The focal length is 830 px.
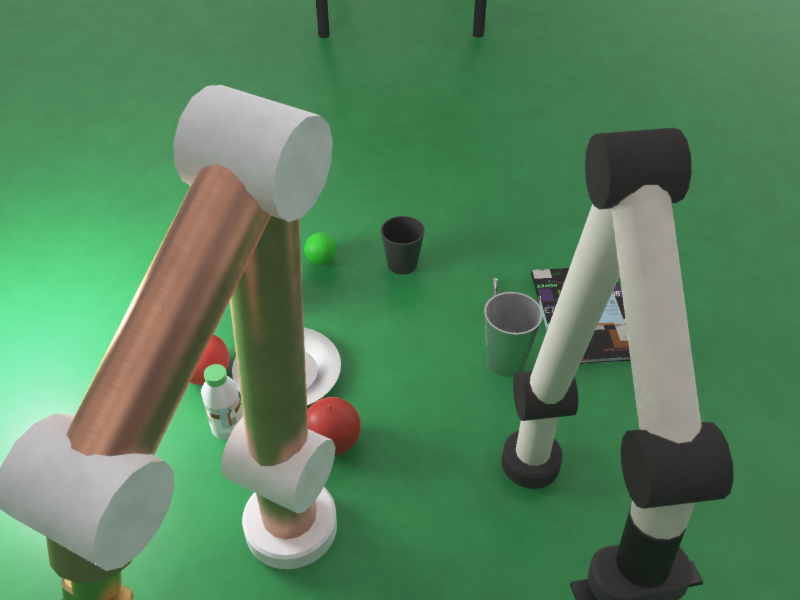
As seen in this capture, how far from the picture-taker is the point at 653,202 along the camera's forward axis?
0.68 metres

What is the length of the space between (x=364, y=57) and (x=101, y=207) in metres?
0.74

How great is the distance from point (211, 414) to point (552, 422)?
18.69 inches

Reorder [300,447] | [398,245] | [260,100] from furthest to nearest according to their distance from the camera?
[398,245]
[300,447]
[260,100]

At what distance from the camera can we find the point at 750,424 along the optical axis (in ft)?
4.07

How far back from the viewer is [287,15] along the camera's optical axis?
2.12 m

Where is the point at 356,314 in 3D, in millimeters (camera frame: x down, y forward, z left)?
(24, 1396, 73)

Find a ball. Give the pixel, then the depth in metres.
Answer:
(320, 248), 1.439 metres

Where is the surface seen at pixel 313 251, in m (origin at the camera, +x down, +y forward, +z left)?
(-0.084, 1.442, 0.149)

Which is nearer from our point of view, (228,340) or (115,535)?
(115,535)

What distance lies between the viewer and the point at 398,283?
1.45 m

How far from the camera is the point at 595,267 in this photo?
0.79m

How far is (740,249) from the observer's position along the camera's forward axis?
4.954 feet

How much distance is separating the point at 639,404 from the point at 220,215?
1.234ft

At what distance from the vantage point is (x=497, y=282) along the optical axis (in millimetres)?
1445

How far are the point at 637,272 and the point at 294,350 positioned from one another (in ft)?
1.17

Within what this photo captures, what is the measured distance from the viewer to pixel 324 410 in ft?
3.82

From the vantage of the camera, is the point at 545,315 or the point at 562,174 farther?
the point at 562,174
